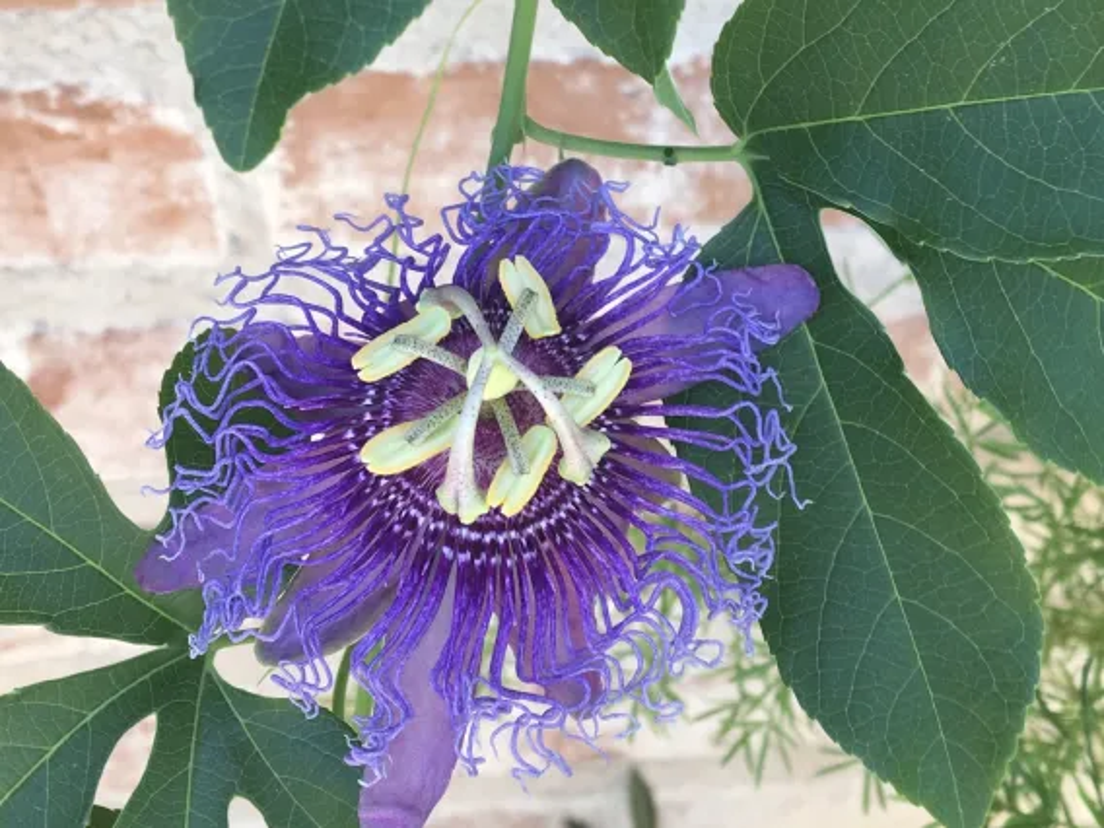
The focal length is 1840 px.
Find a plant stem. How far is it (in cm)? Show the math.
Pixel: (630, 148)
Opposite edges: (525, 135), (737, 158)
Span in the image = sqrt((737 - 525)^2 + (158 - 135)^2) = 213 px
Actual span: about 3.0 cm
Depth = focal length * actual span / span in the image = 1840 * 3.0 / 213 = 25.9 cm
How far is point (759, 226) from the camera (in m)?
0.258
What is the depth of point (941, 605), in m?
0.249
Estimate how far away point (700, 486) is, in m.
0.256
